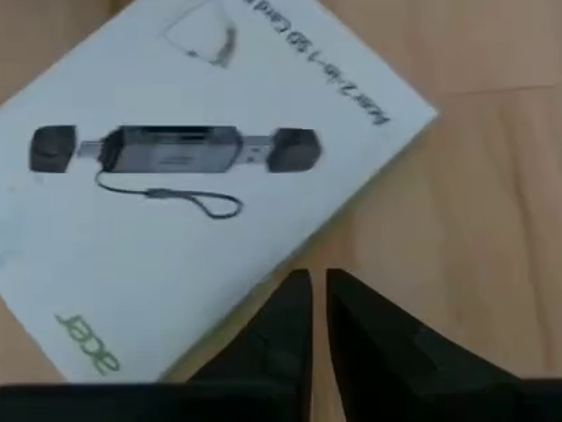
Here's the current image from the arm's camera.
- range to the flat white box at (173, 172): 11.7 centimeters
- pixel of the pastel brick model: pastel brick model not found
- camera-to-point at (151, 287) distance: 11.6 centimeters
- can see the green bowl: N
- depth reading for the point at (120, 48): 12.4 centimeters
